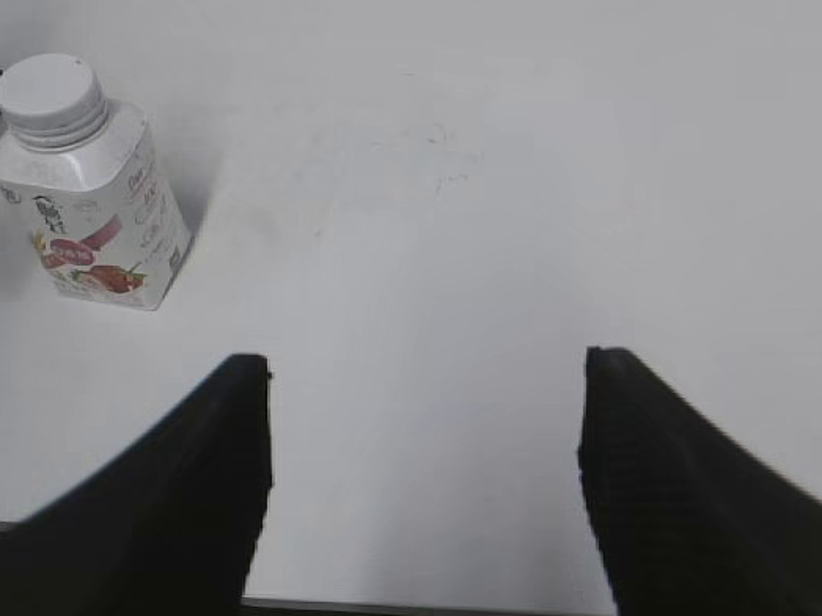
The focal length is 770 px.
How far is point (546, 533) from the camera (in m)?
0.33
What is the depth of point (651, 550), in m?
0.09
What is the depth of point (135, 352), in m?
0.37
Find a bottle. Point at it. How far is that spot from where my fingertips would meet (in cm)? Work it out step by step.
Where the fingertips would meet: pixel (429, 409), depth ≈ 12.1 cm
Bottle: pixel (90, 206), depth ≈ 31.8 cm
Forward = object depth − fingertip depth = 31.8 − 12.1 = 19.7 cm
Right of the fingertips ≈ -14.1 cm
Down from the fingertips ≈ -4.2 cm
Total distance = √(forward² + right² + down²) = √(19.7² + (-14.1)² + (-4.2)²) = 24.6 cm
